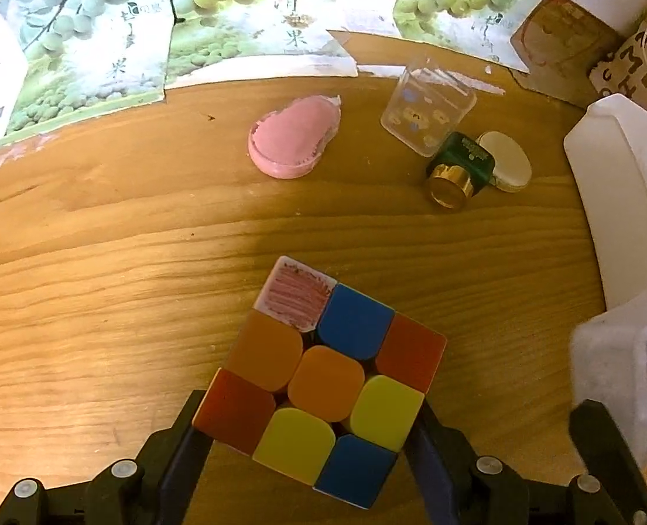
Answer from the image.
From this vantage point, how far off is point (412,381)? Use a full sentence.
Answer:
The z-distance from the camera to point (412,381) is 3.6 inches.
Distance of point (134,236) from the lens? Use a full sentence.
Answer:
The distance from the camera to point (134,236) is 8.0 inches.
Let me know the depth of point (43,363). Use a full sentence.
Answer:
Measured from the camera, point (43,363) is 6.6 inches away.
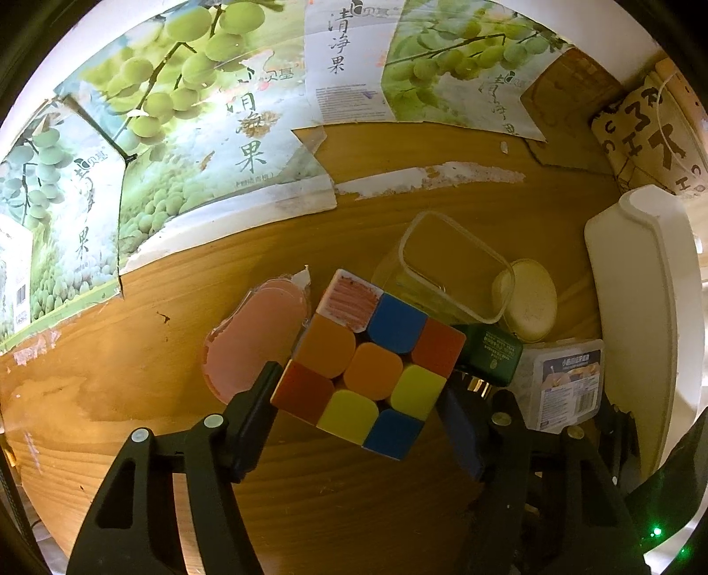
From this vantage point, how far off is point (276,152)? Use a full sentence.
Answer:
The z-distance from the camera to point (276,152) is 6.0 inches.
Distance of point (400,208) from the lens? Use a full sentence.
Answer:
The distance from the camera to point (400,208) is 6.2 inches.
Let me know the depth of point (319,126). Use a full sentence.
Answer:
Measured from the camera, point (319,126) is 6.2 inches away.
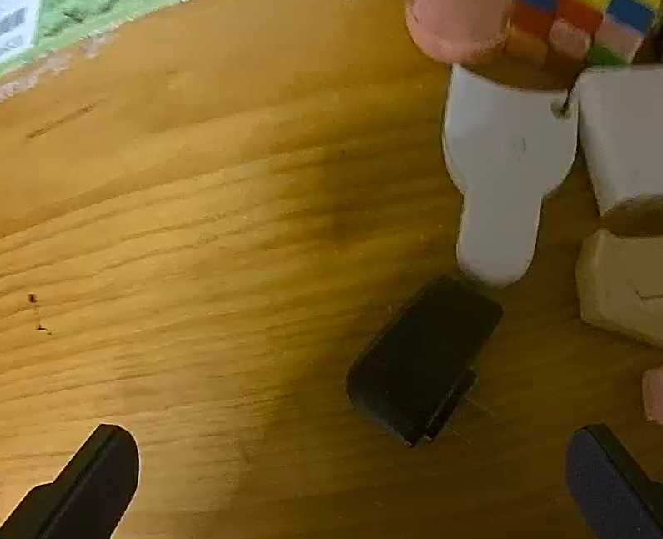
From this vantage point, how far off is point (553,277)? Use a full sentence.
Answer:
The z-distance from the camera to point (553,277) is 7.6 inches.
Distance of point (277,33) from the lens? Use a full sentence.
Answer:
The distance from the camera to point (277,33) is 9.1 inches.
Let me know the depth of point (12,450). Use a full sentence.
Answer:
Measured from the camera, point (12,450) is 8.5 inches away.
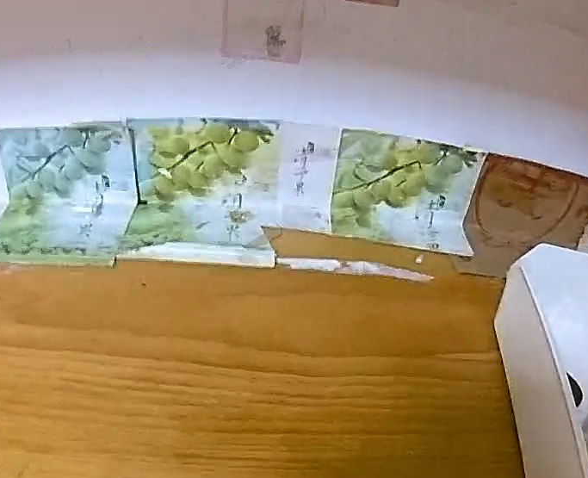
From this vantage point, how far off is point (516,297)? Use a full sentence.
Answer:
The z-distance from the camera to point (516,297) is 16.5 inches.
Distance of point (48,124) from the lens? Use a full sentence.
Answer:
The distance from the camera to point (48,124) is 19.9 inches.
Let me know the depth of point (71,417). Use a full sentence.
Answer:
Measured from the camera, point (71,417) is 13.5 inches away.
